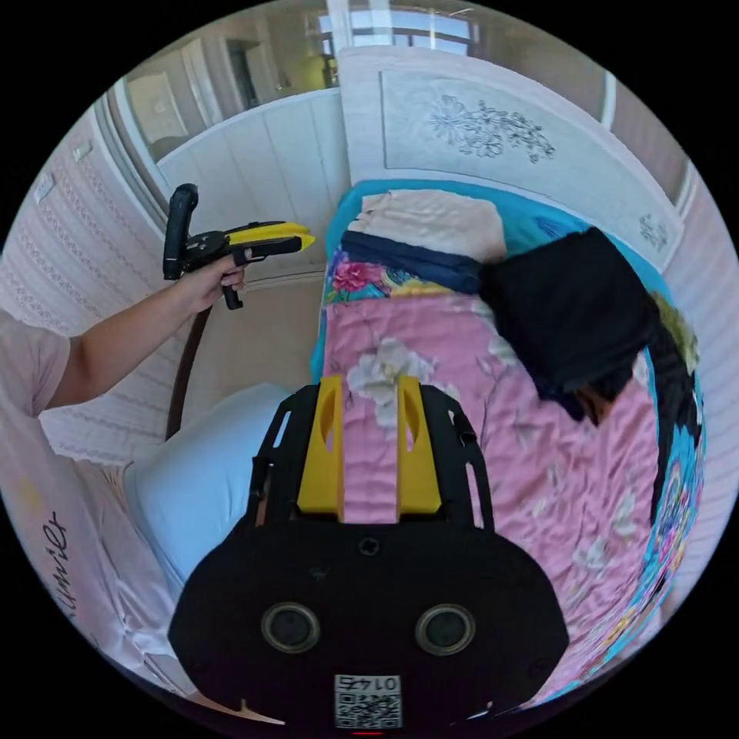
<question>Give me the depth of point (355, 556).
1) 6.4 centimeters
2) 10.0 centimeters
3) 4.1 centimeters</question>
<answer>3) 4.1 centimeters</answer>
